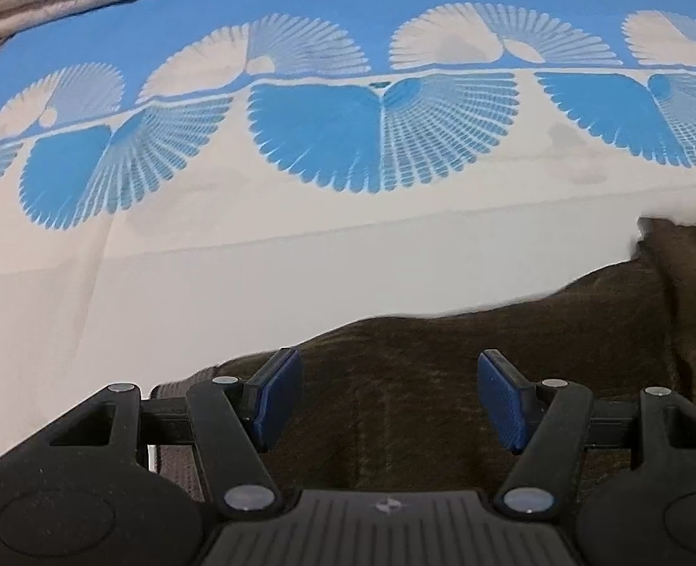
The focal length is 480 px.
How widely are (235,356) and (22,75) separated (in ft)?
2.20

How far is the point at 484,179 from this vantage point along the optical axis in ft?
1.26

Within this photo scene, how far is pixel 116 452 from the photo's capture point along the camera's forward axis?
0.237 ft

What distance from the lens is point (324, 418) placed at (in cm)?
26.6

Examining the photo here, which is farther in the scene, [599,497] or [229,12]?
[229,12]

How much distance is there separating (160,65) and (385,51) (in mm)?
292

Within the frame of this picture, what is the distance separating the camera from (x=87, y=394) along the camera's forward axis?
32.4cm

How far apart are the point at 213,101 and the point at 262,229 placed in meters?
0.20

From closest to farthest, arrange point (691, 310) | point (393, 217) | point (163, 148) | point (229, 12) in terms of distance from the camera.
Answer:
point (691, 310) → point (393, 217) → point (163, 148) → point (229, 12)

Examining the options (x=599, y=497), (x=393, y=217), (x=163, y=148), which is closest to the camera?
(x=599, y=497)

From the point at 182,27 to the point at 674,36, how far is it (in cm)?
70.5

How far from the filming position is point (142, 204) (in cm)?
41.2

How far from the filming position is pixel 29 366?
341mm

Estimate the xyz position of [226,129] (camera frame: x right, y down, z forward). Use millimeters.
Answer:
(-124, -151, 450)

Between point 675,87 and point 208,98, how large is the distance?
543 mm

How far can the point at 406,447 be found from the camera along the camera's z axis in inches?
10.15

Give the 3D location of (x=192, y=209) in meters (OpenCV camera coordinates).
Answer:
(-0.138, -0.063, 0.402)

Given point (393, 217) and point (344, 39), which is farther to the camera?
point (344, 39)

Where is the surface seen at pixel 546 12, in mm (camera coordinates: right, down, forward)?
(262, -361, 523)

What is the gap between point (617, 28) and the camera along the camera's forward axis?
494 millimetres

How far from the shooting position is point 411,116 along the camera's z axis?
43.3 cm

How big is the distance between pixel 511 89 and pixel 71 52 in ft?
2.19

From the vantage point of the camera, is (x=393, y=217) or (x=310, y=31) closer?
(x=393, y=217)
